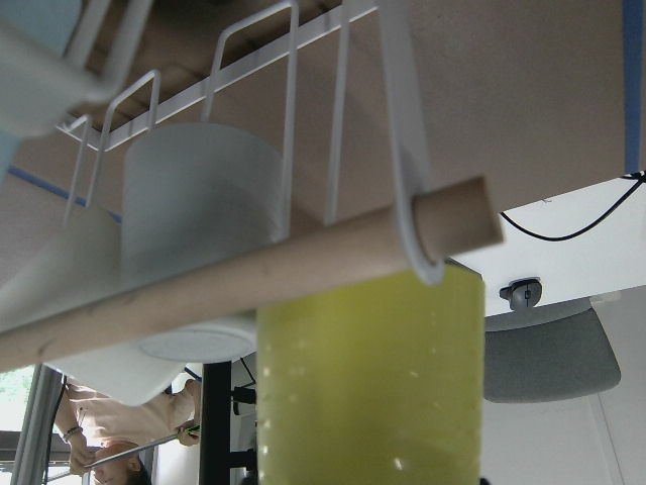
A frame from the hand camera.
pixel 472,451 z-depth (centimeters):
12.3
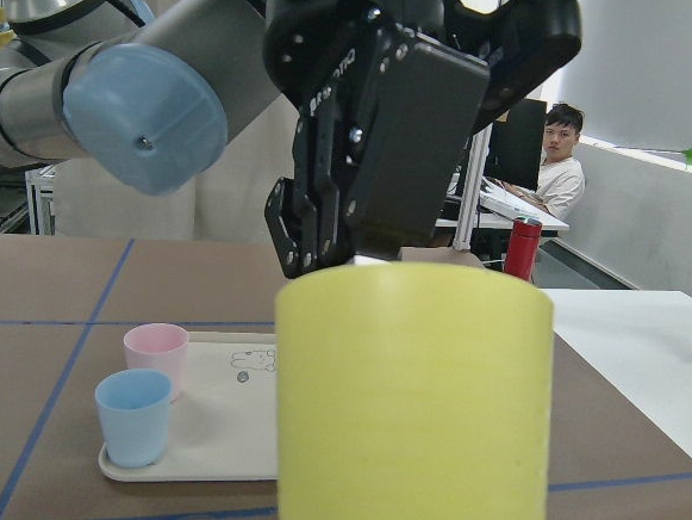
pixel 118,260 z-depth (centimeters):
112.7
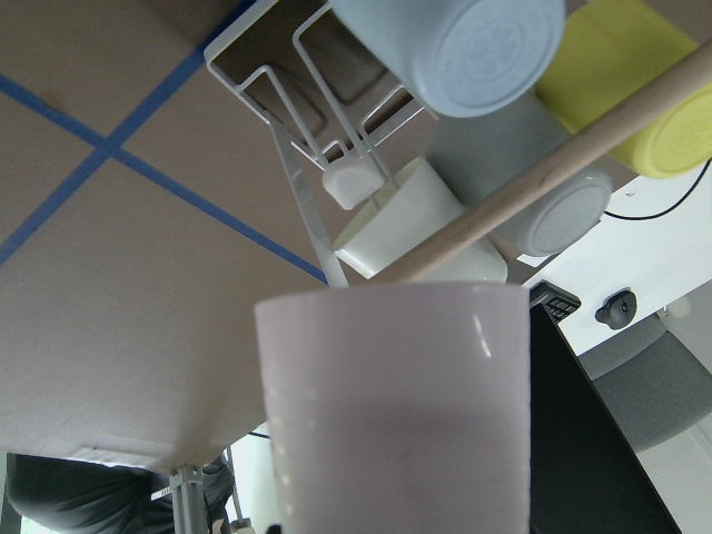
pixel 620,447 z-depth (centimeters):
49.8
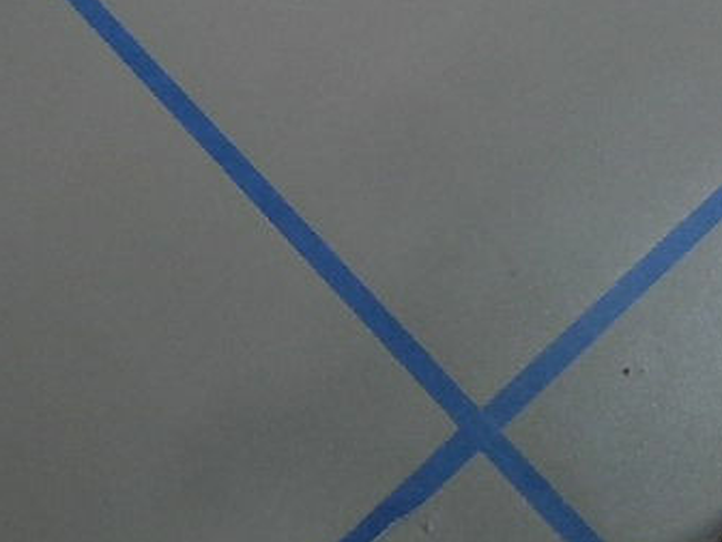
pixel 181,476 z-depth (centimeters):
33.8
